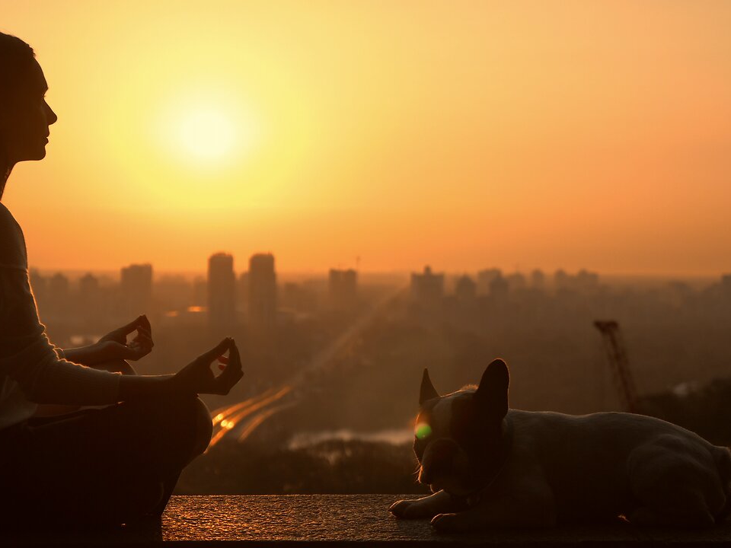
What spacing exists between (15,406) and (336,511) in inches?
74.8

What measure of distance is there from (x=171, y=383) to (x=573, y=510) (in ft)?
6.95

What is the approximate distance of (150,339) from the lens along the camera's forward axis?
13.7ft

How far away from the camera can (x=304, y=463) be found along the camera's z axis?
50761 millimetres

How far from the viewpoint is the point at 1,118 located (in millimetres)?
3515

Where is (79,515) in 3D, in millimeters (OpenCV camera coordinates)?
(-1335, 1130, 3596)

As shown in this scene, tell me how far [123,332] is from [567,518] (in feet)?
8.36

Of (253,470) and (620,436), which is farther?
(253,470)

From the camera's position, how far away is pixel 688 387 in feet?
237

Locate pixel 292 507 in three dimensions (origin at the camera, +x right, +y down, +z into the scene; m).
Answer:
(-0.43, 1.37, 4.58)

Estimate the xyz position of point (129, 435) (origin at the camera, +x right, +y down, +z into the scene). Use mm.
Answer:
(-1078, 741, 3534)

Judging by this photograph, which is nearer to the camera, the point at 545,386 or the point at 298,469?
the point at 298,469

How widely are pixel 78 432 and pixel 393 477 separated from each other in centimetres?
4376

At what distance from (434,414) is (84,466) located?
167 cm

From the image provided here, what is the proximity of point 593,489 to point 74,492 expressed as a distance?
2.52m

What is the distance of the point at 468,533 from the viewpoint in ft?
12.7

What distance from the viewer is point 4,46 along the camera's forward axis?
11.6 ft

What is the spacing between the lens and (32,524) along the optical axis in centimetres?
356

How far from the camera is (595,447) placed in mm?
4001

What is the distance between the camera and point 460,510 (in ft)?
13.8

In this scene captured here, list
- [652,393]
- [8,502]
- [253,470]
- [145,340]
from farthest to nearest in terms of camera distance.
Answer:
[652,393] > [253,470] > [145,340] > [8,502]

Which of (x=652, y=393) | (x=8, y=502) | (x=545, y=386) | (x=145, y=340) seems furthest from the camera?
(x=545, y=386)

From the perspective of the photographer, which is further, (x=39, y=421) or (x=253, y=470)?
(x=253, y=470)
